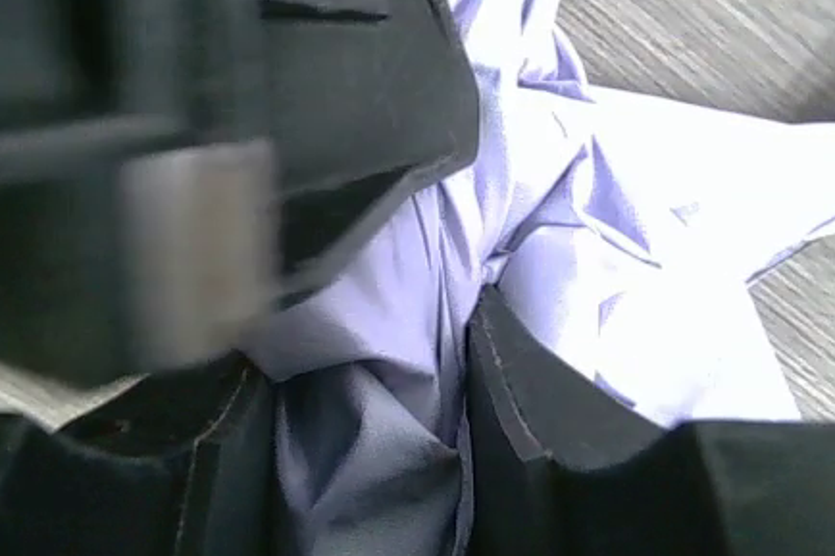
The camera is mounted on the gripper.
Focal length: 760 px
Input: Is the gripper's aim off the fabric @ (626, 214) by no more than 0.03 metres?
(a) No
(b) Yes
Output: a
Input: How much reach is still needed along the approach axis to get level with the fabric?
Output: 0.012 metres.
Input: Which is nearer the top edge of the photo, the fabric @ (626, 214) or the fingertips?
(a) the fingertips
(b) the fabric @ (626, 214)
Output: b
